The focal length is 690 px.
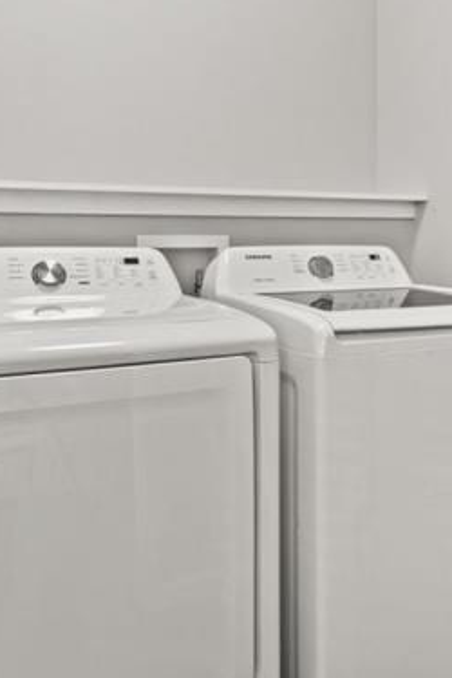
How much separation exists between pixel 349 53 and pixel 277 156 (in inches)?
18.1

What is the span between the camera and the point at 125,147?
1.88 meters

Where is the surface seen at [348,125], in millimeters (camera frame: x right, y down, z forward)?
(404, -709, 2184)

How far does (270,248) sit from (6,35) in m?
0.87

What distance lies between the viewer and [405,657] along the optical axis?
1329mm

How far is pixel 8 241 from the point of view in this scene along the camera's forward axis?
5.64ft

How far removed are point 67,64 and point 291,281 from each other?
83 centimetres

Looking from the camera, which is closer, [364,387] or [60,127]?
[364,387]

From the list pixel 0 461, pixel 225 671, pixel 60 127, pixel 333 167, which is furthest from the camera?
pixel 333 167

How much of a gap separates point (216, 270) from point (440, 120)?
2.80ft

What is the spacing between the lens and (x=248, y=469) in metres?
1.18

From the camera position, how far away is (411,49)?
2.05 m

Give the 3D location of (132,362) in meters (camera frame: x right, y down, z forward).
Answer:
(-0.14, 0.03, 1.07)

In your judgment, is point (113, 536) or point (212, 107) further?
point (212, 107)

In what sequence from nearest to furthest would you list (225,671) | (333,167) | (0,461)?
1. (0,461)
2. (225,671)
3. (333,167)

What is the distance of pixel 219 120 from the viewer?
198 cm

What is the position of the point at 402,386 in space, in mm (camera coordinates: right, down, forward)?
(326, 82, 1266)

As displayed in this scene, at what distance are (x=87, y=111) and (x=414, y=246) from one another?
1.10 metres

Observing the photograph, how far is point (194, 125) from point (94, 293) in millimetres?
643

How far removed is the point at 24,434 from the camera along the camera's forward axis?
3.31 ft

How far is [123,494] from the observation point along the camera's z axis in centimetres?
108

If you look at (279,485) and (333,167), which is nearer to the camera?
(279,485)

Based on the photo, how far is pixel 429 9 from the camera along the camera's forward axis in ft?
6.43
